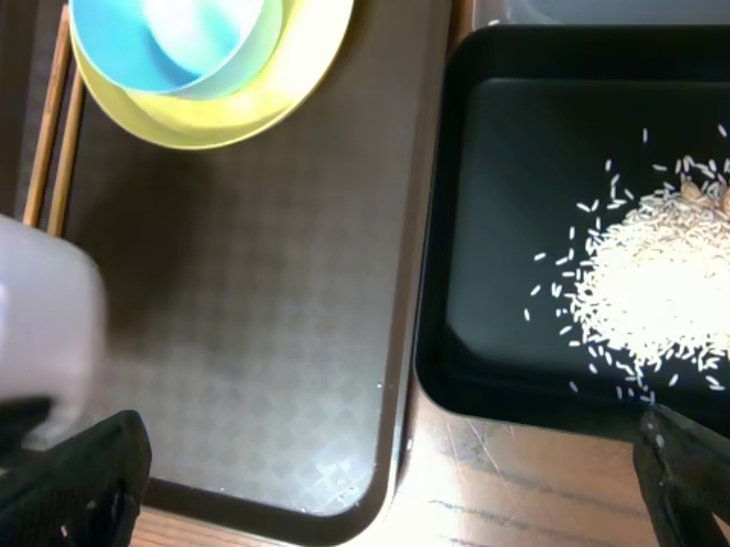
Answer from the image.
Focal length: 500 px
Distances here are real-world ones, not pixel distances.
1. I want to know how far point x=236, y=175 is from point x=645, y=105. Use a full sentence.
A straight line from point x=236, y=175 to point x=645, y=105 would be 233 mm long.
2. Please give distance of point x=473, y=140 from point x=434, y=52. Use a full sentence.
The actual distance between point x=473, y=140 and point x=434, y=52 is close to 55 mm.
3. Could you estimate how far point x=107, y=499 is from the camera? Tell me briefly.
Looking through the camera, point x=107, y=499 is about 86 mm away.
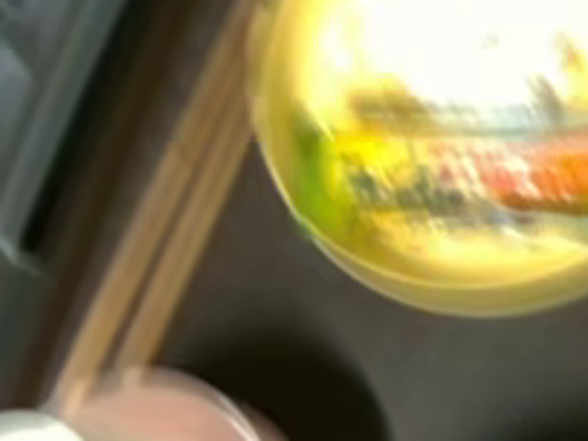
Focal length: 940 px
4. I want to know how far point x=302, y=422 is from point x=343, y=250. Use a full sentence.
A straight line from point x=302, y=422 to point x=343, y=250 would be 68 mm long.
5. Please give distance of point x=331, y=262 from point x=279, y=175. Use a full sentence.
The actual distance between point x=331, y=262 and point x=279, y=175 is close to 39 mm.
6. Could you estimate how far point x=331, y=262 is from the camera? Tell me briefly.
Looking through the camera, point x=331, y=262 is about 374 mm away.
